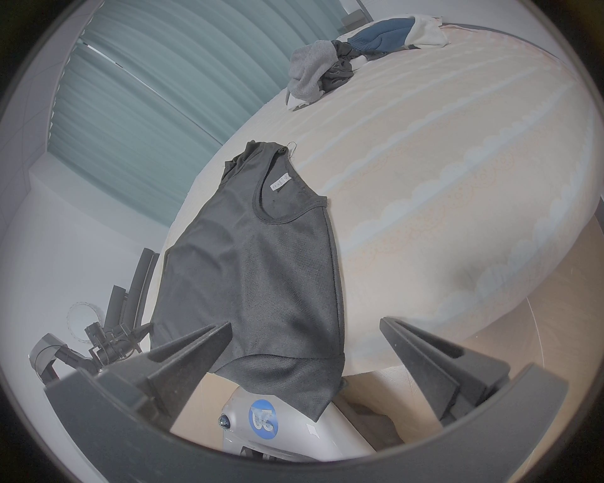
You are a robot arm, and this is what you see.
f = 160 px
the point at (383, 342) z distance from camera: 4 inches
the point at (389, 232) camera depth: 4 inches
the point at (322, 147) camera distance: 8 inches
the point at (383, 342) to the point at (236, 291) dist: 6 inches
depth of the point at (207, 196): 20 inches
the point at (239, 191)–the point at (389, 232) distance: 12 inches
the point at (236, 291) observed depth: 7 inches
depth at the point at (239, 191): 12 inches
